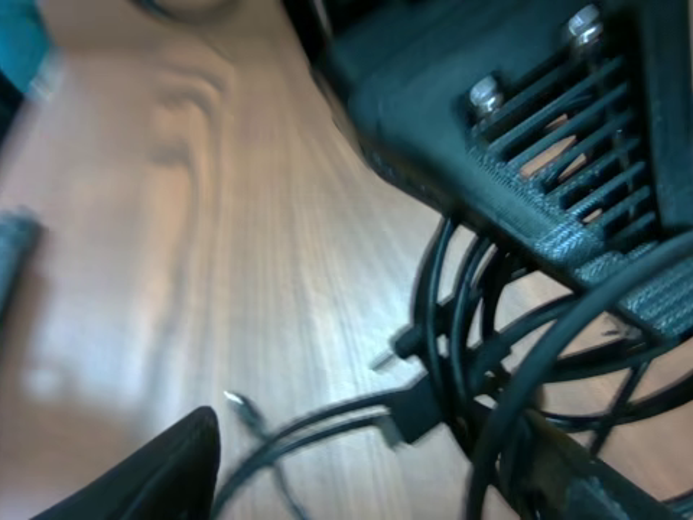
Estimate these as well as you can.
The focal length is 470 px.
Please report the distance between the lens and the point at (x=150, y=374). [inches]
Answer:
It's about 11.8 inches away.
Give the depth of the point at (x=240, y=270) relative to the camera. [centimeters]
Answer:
Roughly 35.9 centimeters from the viewpoint.
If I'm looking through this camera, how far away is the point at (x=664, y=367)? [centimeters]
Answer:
Approximately 28.7 centimeters.
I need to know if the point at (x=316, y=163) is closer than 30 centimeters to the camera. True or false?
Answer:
false
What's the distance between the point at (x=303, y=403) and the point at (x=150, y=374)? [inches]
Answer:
I get 3.9 inches.
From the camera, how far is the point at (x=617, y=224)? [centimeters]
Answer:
Its depth is about 9.0 centimeters.
